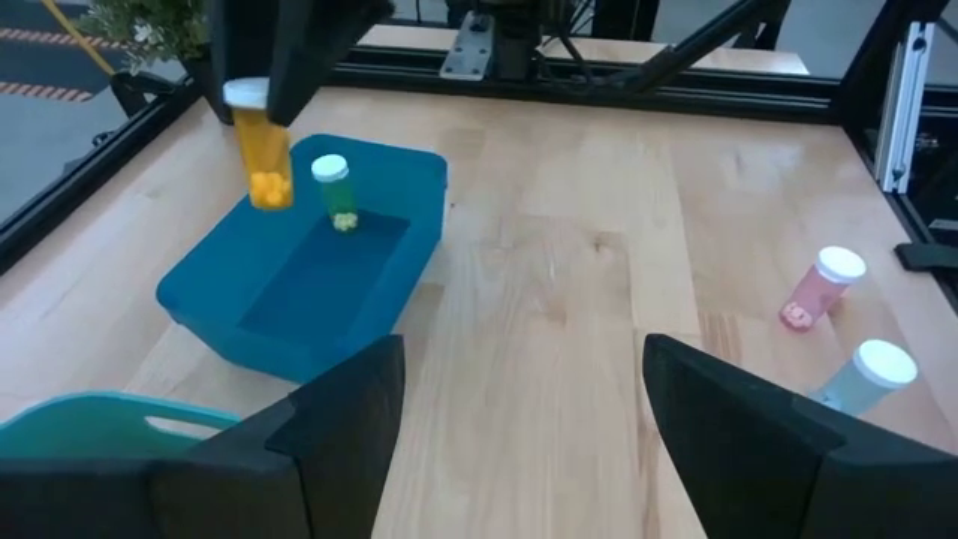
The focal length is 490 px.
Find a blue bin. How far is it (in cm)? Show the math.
Position in the image: (288, 291)
Edge pixels: (224, 357), (428, 152)
Size in pixels = √((428 - 224)² + (357 - 152)²) = 289 px
Real size ≈ 19.9 cm
Distance = focal length × real size / size in pixels = 490 × 19.9 / 289 = 33.7 cm
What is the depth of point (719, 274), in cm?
37.4
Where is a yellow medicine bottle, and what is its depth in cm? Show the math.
Position in the image: (261, 135)
Edge pixels: (245, 78), (280, 208)
Size in pixels = √((280 - 245)² + (208 - 78)²) = 135 px
Real size ≈ 6.3 cm
Distance = focal length × real size / size in pixels = 490 × 6.3 / 135 = 22.9 cm
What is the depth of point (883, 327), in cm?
34.1
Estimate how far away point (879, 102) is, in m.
0.479
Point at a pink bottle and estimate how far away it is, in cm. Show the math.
Position in the image: (840, 267)
Edge pixels: (782, 321), (852, 252)
Size in pixels = √((852 - 782)² + (321 - 252)²) = 98 px
Real size ≈ 6.5 cm
Distance = focal length × real size / size in pixels = 490 × 6.5 / 98 = 32.5 cm
